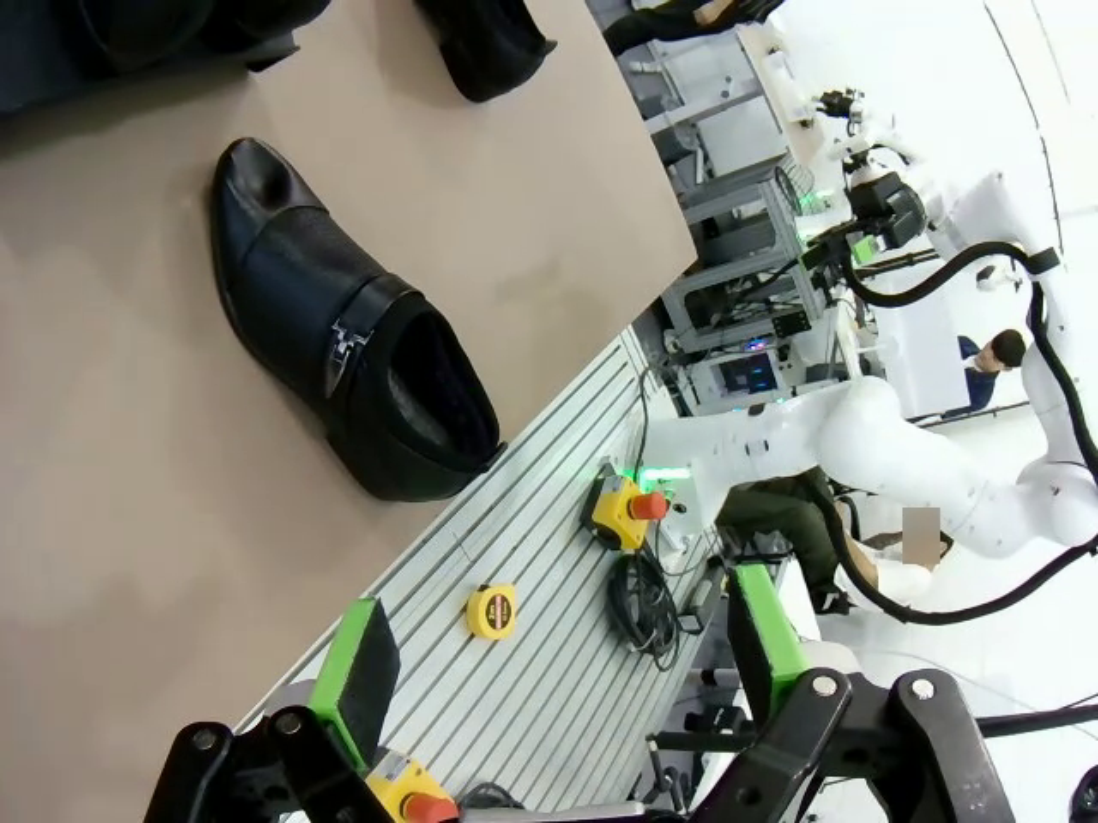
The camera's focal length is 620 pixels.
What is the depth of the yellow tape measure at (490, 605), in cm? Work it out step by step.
Actual span ≈ 6.1 cm
Edge pixels: (490, 585), (490, 640)
Apparent span = 640 - 585 = 55 px
Distance from the camera = focal length · actual span / apparent span = 620 · 6.1 / 55 = 68.8 cm
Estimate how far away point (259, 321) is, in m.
0.350
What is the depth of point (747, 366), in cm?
301.5
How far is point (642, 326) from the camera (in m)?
2.714
